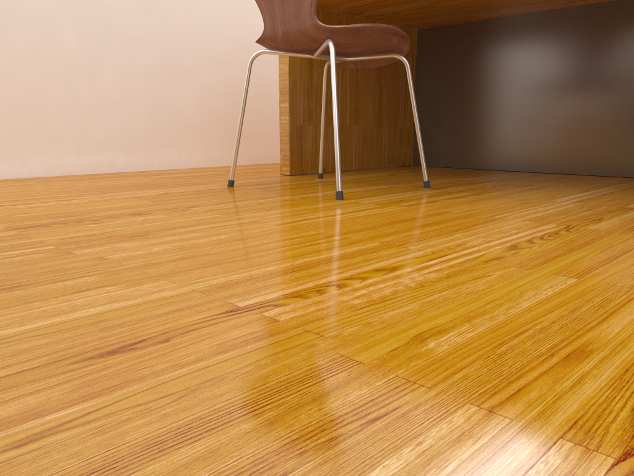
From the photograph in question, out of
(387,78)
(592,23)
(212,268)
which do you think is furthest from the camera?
(387,78)

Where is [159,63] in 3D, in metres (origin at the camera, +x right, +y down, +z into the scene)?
(-0.60, -0.66, 2.09)

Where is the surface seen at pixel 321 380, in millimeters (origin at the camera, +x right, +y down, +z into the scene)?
(3, 92, 354)

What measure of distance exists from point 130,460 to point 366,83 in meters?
1.96

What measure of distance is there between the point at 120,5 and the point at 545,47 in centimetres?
151

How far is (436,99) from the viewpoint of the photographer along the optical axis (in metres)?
2.25

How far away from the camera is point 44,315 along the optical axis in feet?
1.57

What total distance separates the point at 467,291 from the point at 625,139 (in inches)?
61.0

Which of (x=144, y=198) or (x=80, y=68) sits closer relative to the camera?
(x=144, y=198)

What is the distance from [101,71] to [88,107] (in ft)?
0.45

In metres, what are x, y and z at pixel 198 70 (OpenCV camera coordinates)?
(-0.48, -0.68, 2.22)

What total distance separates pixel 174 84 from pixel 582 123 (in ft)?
4.93

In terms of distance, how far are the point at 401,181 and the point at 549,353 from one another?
51.2 inches

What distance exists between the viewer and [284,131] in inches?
72.9

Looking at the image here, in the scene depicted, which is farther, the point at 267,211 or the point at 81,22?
the point at 81,22

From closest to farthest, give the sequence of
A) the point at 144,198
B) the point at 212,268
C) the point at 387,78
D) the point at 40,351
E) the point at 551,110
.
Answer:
the point at 40,351 → the point at 212,268 → the point at 144,198 → the point at 551,110 → the point at 387,78

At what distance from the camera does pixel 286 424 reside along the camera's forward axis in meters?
0.30

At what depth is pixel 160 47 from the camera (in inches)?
82.2

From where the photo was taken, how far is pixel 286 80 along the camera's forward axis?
181cm

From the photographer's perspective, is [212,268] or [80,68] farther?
[80,68]

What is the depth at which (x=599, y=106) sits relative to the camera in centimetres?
183

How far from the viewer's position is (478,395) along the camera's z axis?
33 cm

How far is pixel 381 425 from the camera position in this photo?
300mm
